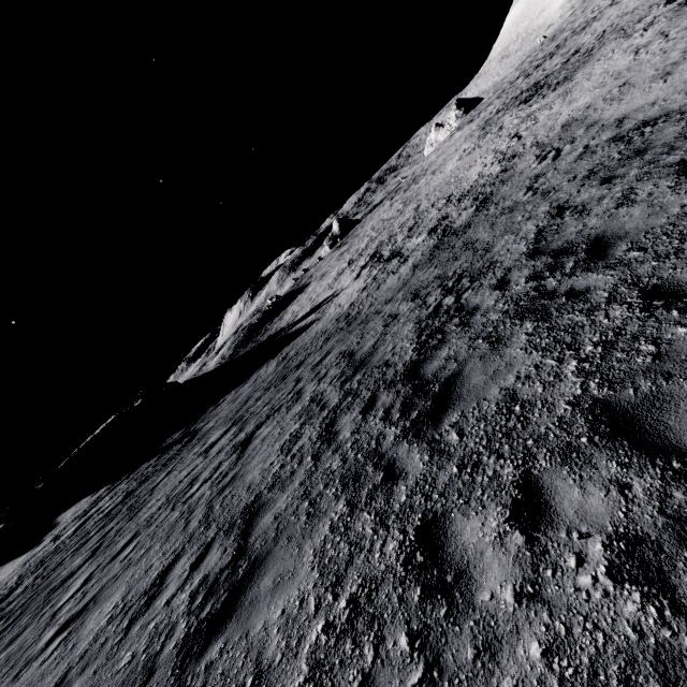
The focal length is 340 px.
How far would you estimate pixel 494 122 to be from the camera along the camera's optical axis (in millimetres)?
37250

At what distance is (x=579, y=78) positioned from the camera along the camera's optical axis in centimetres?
2178

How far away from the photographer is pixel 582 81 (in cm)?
2062

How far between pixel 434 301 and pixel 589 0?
99.0 meters

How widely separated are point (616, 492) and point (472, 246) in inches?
420

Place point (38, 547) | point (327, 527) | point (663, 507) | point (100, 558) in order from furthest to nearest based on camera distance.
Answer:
point (38, 547), point (100, 558), point (327, 527), point (663, 507)

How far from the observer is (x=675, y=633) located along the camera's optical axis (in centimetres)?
197

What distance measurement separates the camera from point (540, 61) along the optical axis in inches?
2023

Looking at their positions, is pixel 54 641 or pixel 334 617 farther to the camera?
pixel 54 641

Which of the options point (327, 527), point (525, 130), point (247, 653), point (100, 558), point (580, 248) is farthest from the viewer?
point (525, 130)

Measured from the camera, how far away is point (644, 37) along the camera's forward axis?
1758 cm

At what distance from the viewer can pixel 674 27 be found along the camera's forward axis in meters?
15.0

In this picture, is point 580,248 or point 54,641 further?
point 54,641

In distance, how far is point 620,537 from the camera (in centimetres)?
251

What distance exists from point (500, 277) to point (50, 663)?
40.0 ft

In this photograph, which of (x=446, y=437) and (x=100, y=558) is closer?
(x=446, y=437)

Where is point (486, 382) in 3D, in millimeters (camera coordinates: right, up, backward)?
(2140, -585, -5129)

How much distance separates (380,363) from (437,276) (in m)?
5.01

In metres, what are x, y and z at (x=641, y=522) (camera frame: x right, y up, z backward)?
(2.17, -1.30, -2.50)

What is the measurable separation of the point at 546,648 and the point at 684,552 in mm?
1090

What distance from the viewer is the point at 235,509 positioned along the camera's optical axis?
7020 mm

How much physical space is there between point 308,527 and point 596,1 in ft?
291

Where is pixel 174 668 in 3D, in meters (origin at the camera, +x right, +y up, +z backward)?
(-2.13, -4.09, -4.33)
